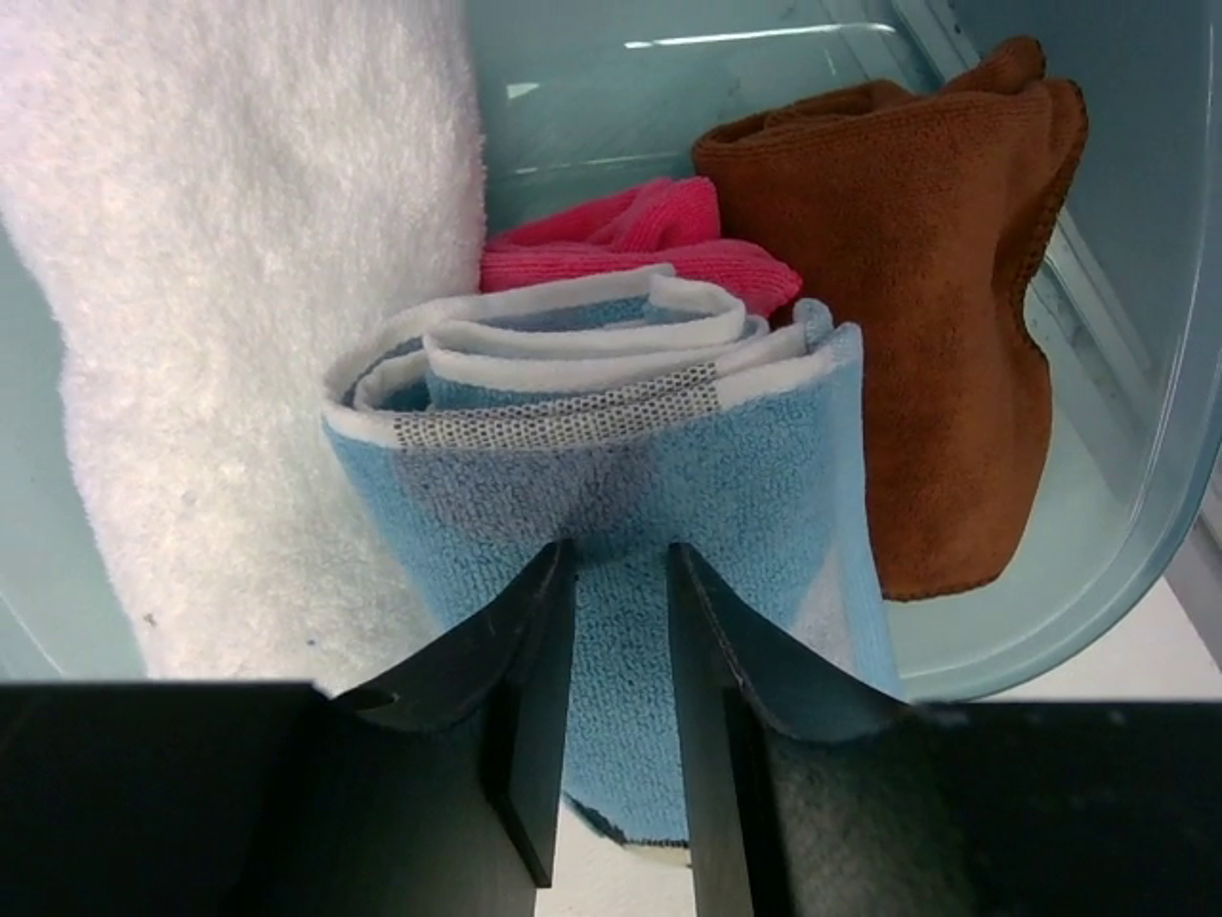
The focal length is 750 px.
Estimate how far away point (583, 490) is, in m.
0.133
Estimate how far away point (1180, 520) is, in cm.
21.8
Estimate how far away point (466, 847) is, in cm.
6.1
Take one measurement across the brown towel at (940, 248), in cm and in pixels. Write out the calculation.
Actual size ≈ 13.5 cm
Edges: (867, 84), (1040, 473)
Size in pixels = sqrt((1040 - 867)^2 + (473 - 84)^2) = 426 px
